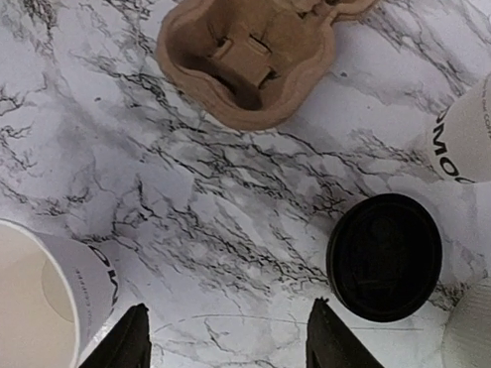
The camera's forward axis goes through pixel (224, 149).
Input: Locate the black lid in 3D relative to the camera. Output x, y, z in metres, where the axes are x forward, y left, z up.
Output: 0.222, -0.116, -0.079
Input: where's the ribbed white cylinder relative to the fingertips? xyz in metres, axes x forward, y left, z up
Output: 0.087, -0.195, -0.078
